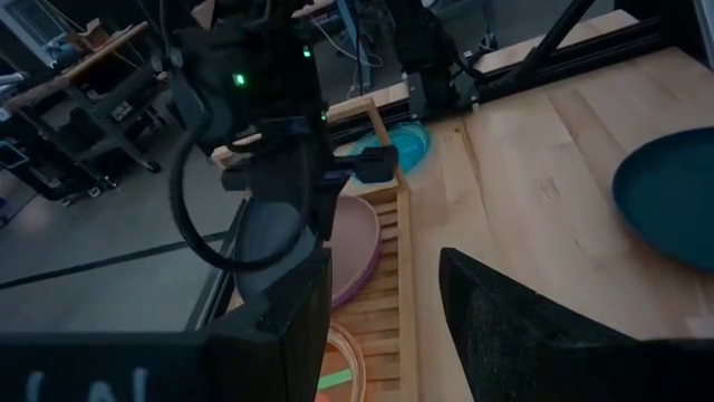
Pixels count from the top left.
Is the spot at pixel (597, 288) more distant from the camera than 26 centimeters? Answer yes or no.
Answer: yes
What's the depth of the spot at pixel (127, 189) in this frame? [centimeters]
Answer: about 361.4 centimeters
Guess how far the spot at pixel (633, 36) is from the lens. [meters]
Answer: about 0.595 meters
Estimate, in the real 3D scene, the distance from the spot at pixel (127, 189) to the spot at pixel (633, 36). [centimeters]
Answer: about 411.5 centimeters
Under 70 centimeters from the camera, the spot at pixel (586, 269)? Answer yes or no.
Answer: yes
